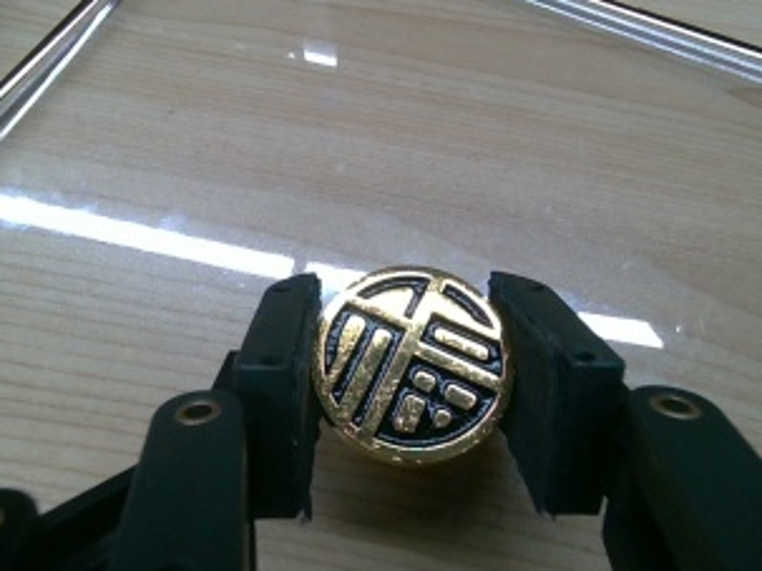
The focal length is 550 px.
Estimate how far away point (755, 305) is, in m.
0.123
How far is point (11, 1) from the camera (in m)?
0.159
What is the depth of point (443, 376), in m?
0.083
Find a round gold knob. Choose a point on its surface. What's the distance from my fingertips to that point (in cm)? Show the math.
Where the fingertips would meet: pixel (401, 308), depth ≈ 11.2 cm
Round gold knob: pixel (408, 368), depth ≈ 8.3 cm
Ahead = object depth - fingertip depth = 8.3 - 11.2 = -2.9 cm
Right of the fingertips ≈ -0.1 cm
Down from the fingertips ≈ 0.7 cm
Distance = sqrt(ahead^2 + right^2 + down^2) = sqrt((-2.9)^2 + (-0.1)^2 + 0.7^2) = 3.0 cm
